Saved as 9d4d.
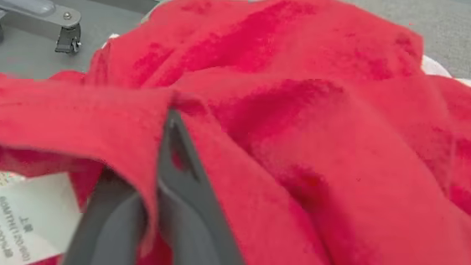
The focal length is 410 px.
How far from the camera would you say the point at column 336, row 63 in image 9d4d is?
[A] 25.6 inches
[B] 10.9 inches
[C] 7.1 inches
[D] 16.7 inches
C
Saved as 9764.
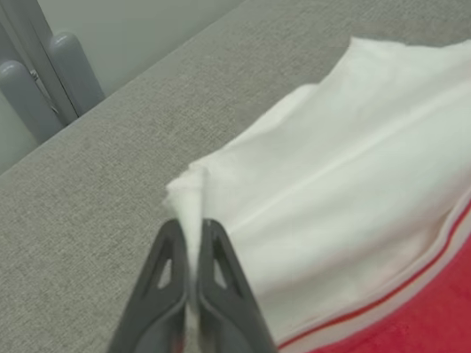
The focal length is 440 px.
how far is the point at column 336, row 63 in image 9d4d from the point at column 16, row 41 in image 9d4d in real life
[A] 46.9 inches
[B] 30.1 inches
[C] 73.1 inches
B
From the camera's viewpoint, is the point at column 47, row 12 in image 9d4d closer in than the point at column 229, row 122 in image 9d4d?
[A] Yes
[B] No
B
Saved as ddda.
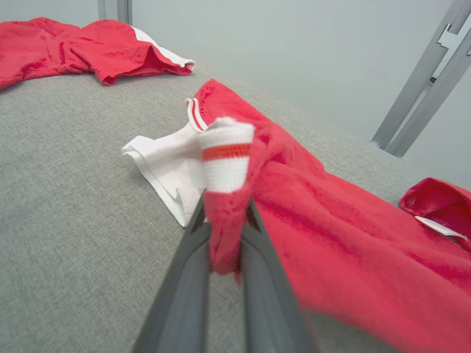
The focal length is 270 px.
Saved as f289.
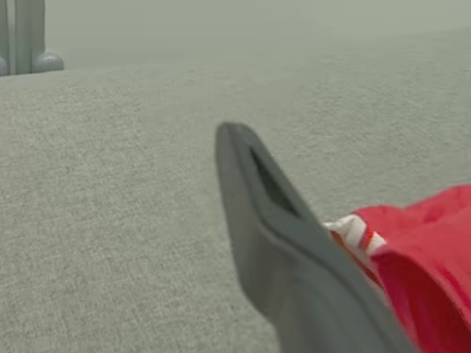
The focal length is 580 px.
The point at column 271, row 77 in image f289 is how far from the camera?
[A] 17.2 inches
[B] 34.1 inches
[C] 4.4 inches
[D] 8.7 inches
A
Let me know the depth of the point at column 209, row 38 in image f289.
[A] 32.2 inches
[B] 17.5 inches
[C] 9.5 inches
A
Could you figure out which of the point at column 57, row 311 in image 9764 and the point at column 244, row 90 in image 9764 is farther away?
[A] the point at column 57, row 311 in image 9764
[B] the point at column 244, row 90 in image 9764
B
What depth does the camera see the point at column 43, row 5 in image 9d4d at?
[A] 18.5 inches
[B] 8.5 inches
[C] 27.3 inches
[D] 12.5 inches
C
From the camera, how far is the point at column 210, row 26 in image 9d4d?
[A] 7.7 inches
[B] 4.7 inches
A
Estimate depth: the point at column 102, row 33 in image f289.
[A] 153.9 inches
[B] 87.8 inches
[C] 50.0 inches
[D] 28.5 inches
D
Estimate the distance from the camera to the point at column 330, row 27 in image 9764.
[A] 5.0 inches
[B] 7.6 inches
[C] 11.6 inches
C
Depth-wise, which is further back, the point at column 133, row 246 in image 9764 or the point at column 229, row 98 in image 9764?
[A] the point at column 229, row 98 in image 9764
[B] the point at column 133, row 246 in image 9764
A
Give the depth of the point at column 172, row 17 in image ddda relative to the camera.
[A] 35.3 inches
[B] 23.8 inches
A
